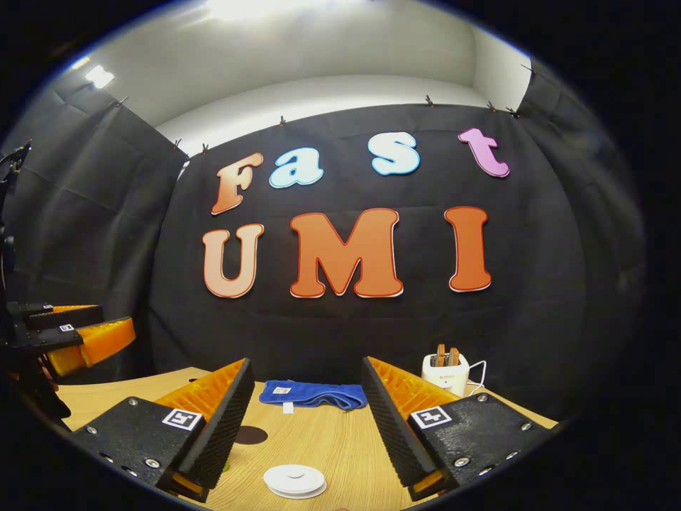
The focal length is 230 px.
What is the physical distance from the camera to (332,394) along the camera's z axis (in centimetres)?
53.6

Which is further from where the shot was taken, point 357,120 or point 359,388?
point 357,120

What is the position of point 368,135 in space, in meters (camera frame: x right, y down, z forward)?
(0.143, -0.593, 0.866)

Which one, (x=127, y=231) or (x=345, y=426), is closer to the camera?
(x=345, y=426)

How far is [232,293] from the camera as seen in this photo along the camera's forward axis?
0.743m

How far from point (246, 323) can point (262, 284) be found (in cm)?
17.1

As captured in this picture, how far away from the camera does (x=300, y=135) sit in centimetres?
94.5

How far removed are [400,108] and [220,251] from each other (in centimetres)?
114.3

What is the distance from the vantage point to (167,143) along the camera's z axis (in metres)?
1.053

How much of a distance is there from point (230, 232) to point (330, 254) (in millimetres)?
438

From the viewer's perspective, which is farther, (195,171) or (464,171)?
(195,171)

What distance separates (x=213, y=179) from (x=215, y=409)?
1.227 m

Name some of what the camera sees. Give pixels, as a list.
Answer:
- white round teacup lid (294, 480)

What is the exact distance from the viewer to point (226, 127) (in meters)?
1.193

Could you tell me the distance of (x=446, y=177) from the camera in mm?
713

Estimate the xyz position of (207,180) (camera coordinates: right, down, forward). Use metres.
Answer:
(-0.694, -0.468, 1.006)

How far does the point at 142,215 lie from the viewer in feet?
2.746

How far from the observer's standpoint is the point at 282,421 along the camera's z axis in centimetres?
42.4
